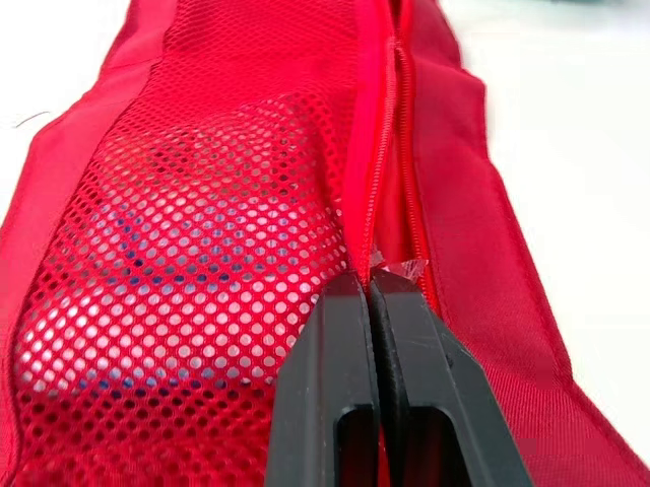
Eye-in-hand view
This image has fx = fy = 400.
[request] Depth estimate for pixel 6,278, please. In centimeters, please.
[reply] 11.4 cm
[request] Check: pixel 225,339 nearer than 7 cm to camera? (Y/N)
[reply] N
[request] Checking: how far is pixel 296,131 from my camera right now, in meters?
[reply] 0.124 m
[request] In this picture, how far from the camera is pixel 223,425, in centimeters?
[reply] 9.0 cm
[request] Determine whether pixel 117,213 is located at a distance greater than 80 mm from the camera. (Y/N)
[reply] Y
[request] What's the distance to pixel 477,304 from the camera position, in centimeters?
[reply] 11.8 cm
